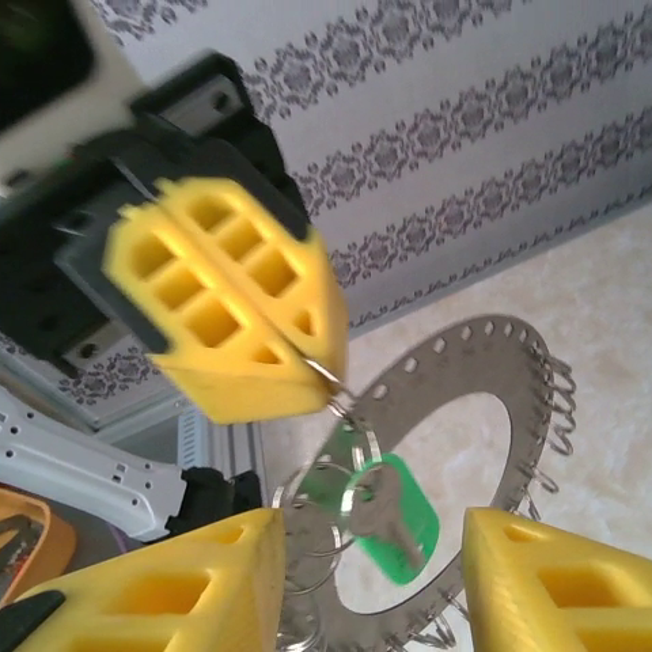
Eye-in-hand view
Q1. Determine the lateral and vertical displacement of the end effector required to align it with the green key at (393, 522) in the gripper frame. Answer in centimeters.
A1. right 0.5, down 3.1

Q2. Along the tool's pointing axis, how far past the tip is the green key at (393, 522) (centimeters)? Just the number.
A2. 3.3

